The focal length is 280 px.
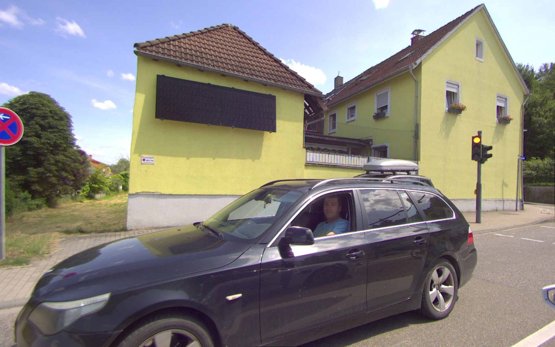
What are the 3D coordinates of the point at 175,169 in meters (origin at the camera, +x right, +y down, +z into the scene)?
(-2.84, -0.16, 7.77)

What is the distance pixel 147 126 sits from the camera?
7.44 meters

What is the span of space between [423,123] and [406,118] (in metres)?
0.76

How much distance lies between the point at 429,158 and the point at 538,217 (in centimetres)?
462

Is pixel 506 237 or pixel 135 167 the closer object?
pixel 135 167

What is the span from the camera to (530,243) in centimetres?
690

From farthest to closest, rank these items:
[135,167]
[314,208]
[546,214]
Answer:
[546,214], [135,167], [314,208]

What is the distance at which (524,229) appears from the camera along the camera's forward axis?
29.5ft

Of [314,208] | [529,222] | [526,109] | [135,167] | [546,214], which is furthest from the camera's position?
[526,109]

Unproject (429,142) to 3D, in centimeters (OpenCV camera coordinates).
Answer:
(654, -140, 1241)

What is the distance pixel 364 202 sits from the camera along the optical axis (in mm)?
3232

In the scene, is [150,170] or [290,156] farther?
[290,156]

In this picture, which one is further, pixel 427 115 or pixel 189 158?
pixel 427 115

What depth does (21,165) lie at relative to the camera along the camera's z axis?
29.6 meters

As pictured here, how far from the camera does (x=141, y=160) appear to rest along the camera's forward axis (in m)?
7.41

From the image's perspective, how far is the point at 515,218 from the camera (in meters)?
11.3

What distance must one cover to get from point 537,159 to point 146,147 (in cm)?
4258

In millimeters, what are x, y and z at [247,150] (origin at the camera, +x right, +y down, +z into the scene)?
(-989, -732, 8643)

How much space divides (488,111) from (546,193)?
18.0 meters

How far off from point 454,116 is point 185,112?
39.4 ft

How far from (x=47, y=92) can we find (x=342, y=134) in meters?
33.4

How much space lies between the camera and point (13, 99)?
3021cm

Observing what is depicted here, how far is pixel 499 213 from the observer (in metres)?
12.5
